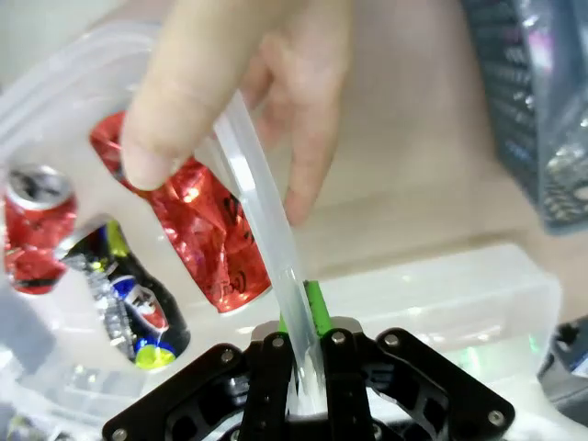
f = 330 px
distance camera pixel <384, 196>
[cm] Estimated at 35.4 centimetres.
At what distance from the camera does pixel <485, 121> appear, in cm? Depth: 29.4 centimetres.
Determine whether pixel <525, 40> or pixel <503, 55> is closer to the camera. Pixel <525, 40> sits closer.
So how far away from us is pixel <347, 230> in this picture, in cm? Pixel <347, 230> sits about 38.2 centimetres away.
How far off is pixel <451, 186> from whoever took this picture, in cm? The depth is 33.6 centimetres.
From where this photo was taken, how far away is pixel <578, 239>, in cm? Roughly 33.7 centimetres.
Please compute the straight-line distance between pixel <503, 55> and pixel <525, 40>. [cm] Roughly 5.0 centimetres in a straight line.
